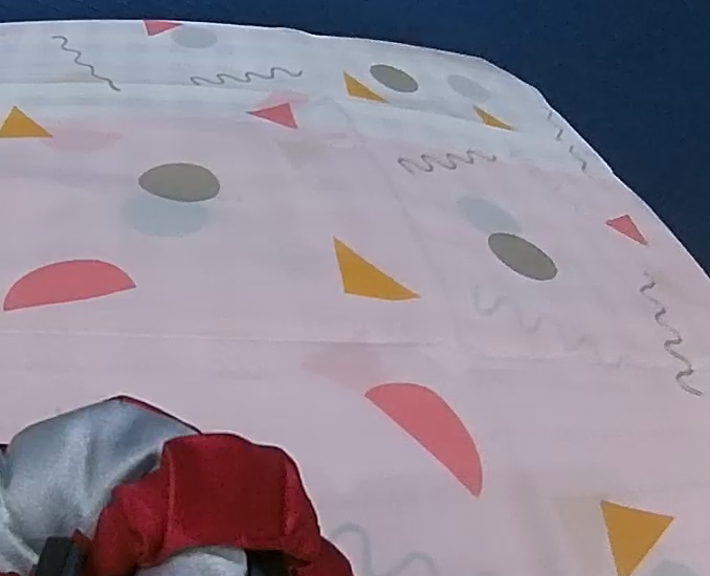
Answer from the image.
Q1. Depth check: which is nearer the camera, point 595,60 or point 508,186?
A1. Point 508,186

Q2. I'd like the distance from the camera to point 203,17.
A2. 40.4 cm

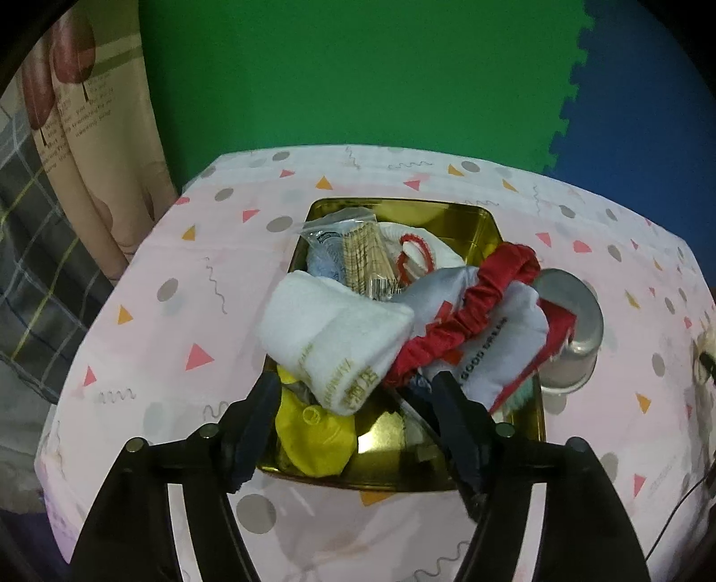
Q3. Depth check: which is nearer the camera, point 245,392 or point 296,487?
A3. Point 296,487

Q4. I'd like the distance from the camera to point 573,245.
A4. 27.8 cm

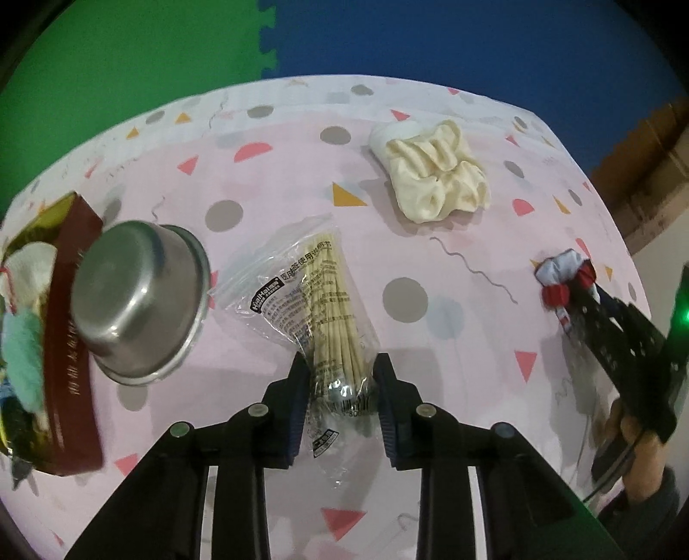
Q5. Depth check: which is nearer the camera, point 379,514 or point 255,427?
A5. Point 255,427

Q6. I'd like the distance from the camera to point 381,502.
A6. 12.4 cm

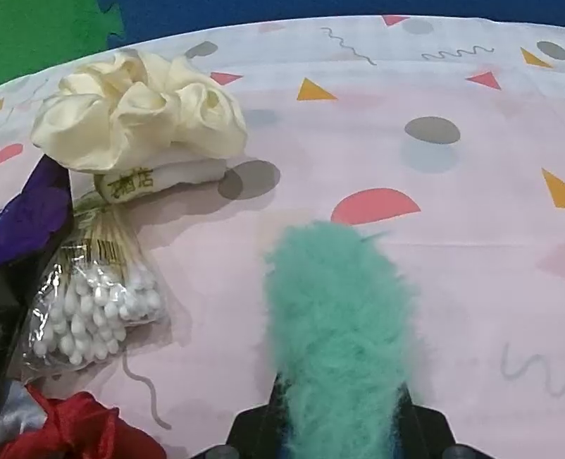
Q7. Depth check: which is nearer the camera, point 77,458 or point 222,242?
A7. Point 77,458

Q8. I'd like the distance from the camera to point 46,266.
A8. 14.2 cm

